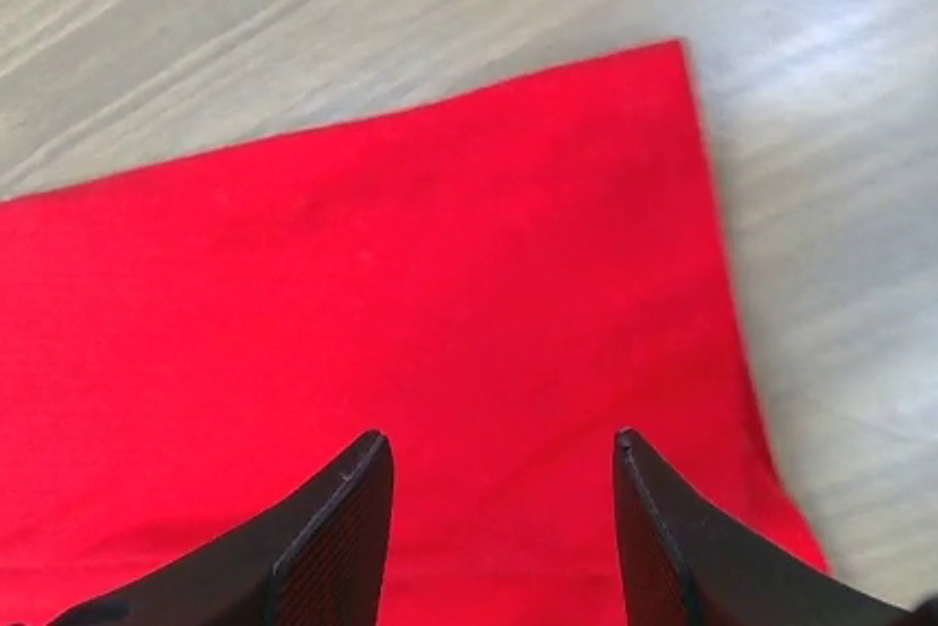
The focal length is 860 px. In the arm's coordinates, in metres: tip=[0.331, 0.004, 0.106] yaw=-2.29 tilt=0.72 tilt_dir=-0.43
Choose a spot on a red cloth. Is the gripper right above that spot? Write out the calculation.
Red cloth: pixel (86, 375)
Where the gripper would land: (591, 347)
Offset right in the image ~ -0.162 m
Offset up in the image ~ -0.013 m
Image right, in the arm's axes = (cos(yaw), sin(yaw)) = (cos(-2.29), sin(-2.29)) = (-0.659, -0.752)
Image up, in the arm's axes = (-sin(yaw), cos(yaw)) = (0.752, -0.659)
Move = offset right * image right + offset up * image up = -0.162 * (-0.659, -0.752) + (-0.013) * (0.752, -0.659) = (0.097, 0.130) m
Goal = tip + move = (0.331, 0.004) + (0.097, 0.130) = (0.428, 0.134) m
Distance to move = sqrt(0.097**2 + 0.130**2) = 0.162 m
Lined up (within 0.02 m)? 0.162 >= 0.02, so no
